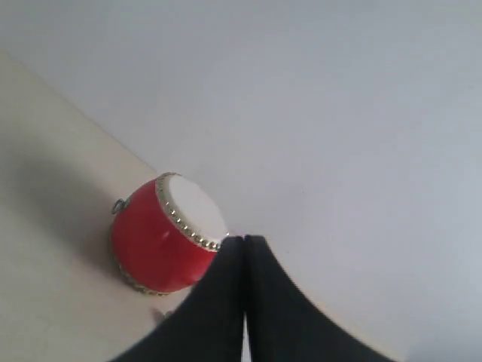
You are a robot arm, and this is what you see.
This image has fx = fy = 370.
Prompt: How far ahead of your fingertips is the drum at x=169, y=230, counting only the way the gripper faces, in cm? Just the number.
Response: 25.8

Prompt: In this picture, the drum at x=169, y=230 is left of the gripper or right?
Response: left

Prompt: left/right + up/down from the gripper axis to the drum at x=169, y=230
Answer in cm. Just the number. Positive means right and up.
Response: [-7.9, -14.1]

